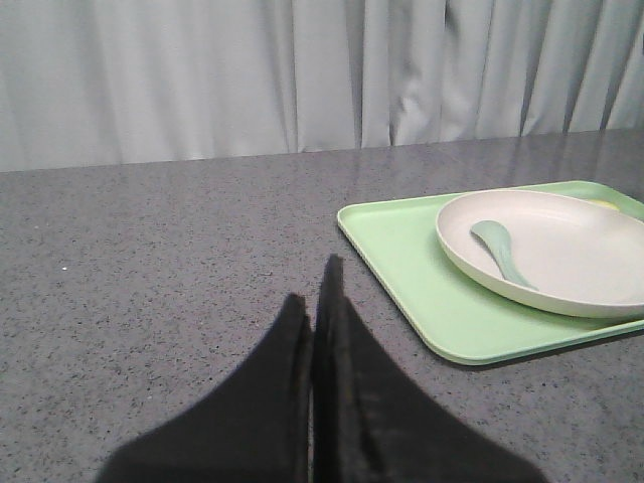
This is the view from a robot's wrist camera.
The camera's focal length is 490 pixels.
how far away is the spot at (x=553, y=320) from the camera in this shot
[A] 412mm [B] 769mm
[A] 412mm

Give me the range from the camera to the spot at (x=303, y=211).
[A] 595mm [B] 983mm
[A] 595mm

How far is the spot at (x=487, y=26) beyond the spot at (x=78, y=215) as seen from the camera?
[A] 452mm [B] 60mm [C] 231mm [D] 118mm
[C] 231mm

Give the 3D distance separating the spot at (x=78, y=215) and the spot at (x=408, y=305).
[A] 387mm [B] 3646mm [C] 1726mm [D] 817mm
[A] 387mm

